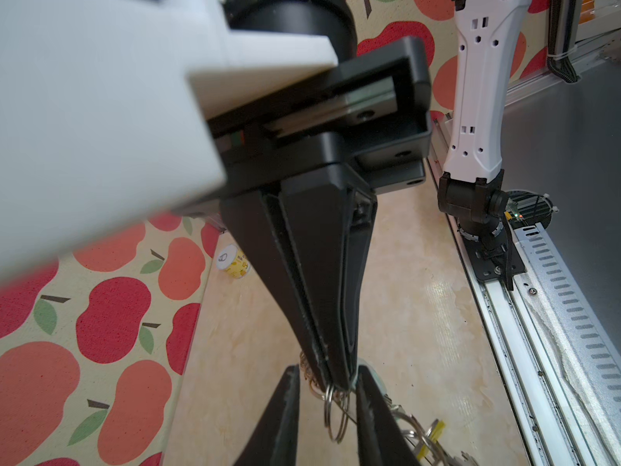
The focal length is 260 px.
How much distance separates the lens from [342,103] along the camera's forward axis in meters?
0.083

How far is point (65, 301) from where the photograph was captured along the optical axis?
591 millimetres

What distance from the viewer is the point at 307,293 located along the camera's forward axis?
9.5 centimetres

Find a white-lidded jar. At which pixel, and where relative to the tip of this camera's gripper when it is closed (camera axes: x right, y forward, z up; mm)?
(232, 262), offset (-214, 630, -25)

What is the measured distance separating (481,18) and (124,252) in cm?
84.4

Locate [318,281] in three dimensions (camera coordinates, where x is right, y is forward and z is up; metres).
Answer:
(0.003, 0.091, -0.016)

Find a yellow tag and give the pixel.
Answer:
(436, 428)

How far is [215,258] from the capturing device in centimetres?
90.6

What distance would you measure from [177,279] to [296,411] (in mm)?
824

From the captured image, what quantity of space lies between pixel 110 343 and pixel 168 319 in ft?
0.454

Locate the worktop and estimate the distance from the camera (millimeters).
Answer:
(411, 307), 465 millimeters

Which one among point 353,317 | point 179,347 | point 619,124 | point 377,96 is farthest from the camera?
point 179,347

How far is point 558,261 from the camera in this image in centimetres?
37.4

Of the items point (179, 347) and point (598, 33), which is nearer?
point (598, 33)

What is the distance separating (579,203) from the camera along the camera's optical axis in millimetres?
391

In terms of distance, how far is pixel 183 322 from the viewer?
0.786 m

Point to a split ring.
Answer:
[327, 418]

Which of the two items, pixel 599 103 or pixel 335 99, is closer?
pixel 335 99

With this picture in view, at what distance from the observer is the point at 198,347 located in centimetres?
72.5

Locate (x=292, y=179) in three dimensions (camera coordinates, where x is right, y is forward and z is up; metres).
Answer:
(-0.006, 0.085, 0.016)

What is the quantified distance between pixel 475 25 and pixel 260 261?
1.152 feet
